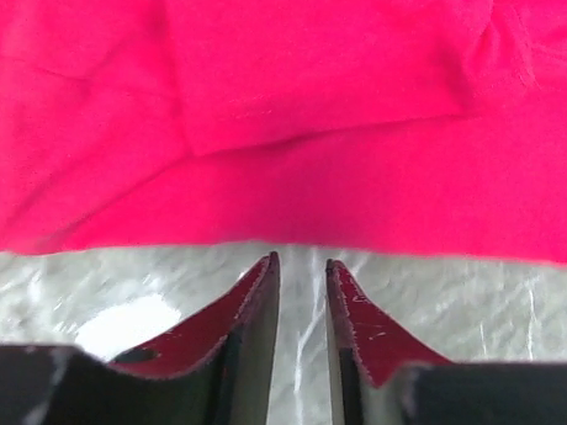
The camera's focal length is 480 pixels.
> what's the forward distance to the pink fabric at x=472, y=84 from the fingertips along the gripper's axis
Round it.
10 cm.
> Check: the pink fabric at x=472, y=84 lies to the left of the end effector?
No.
